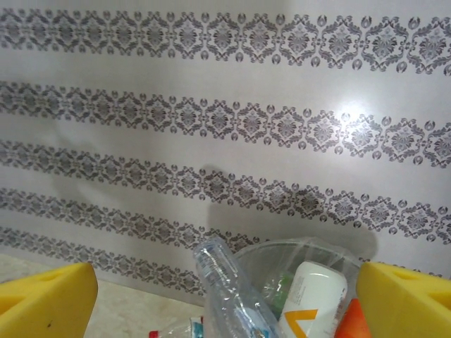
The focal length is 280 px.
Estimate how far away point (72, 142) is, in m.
0.598
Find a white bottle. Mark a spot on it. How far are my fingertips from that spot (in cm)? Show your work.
Where the fingertips would meet: pixel (227, 276), depth ≈ 9.3 cm
White bottle: pixel (318, 289), depth ≈ 34.1 cm
Ahead = object depth − fingertip depth = 34.1 − 9.3 = 24.8 cm
Right of the fingertips ≈ 11.5 cm
Down from the fingertips ≈ 11.0 cm
Total distance = √(ahead² + right² + down²) = √(24.8² + 11.5² + 11.0²) = 29.5 cm
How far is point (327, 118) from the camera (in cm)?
44.7
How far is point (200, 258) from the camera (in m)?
0.352
